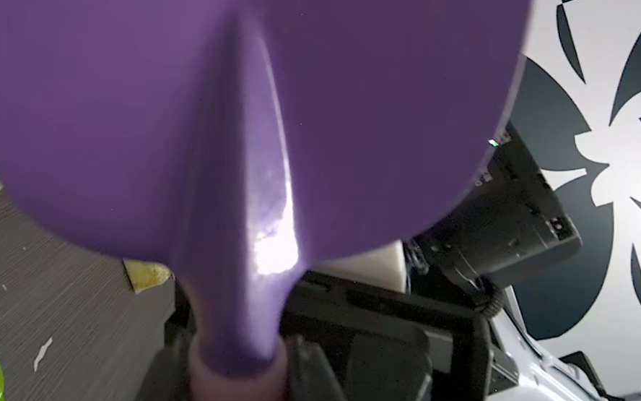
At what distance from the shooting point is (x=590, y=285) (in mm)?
808

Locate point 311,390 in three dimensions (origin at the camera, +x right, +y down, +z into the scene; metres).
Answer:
(-0.002, 0.028, 0.085)

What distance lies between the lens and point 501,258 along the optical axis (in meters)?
0.218

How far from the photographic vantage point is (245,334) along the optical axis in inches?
2.96

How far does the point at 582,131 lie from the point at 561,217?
1.963 feet

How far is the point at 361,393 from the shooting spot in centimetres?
13.3

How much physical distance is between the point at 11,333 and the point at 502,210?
1.422 feet

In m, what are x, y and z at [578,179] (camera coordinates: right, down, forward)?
(0.347, -0.036, 0.762)

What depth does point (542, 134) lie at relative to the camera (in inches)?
29.34

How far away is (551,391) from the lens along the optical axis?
365 millimetres

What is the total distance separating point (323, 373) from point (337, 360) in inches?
2.22

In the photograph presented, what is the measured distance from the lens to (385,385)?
5.35 inches

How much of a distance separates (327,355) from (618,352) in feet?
2.683

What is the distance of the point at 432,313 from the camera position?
0.163 meters

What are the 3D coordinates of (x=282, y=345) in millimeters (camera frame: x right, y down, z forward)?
(-7, 22, 89)

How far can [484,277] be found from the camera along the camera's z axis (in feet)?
0.744
